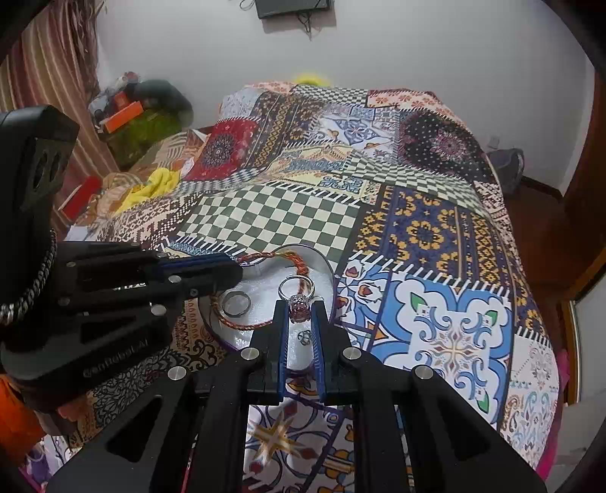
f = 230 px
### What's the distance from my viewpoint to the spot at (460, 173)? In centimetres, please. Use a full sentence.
The distance between the lens and the spot at (460, 173) is 40.1 centimetres.

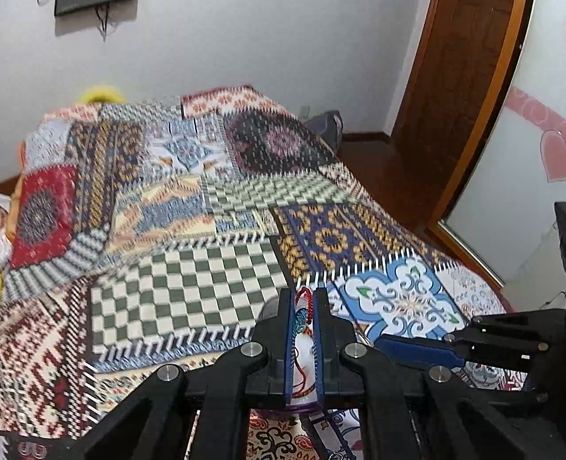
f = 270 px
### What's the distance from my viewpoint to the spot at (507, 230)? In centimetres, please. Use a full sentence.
The distance between the lens and the spot at (507, 230) is 87.1 centimetres.

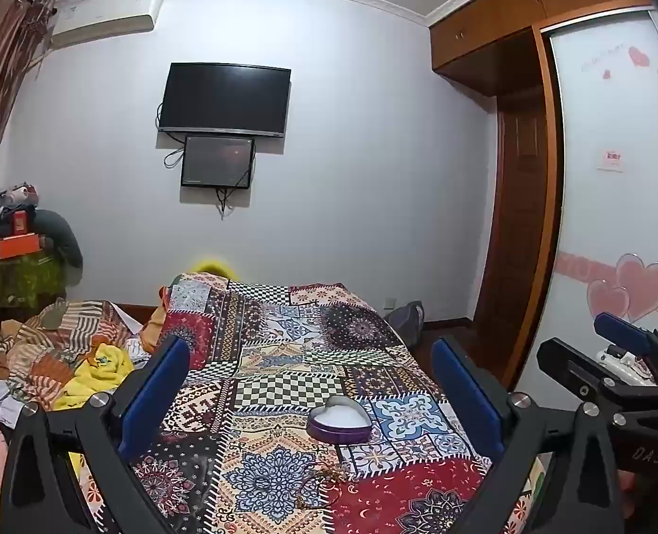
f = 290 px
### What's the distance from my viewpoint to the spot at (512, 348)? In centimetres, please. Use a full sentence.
The distance between the lens and the spot at (512, 348) is 181.3 centimetres.

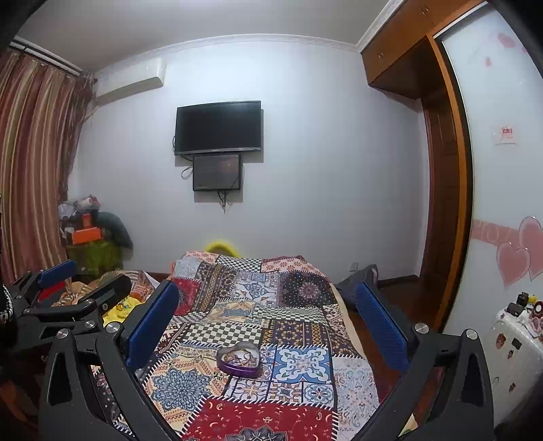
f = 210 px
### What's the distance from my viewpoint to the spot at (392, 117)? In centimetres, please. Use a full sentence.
The distance between the lens and the spot at (392, 117) is 161.3 centimetres.

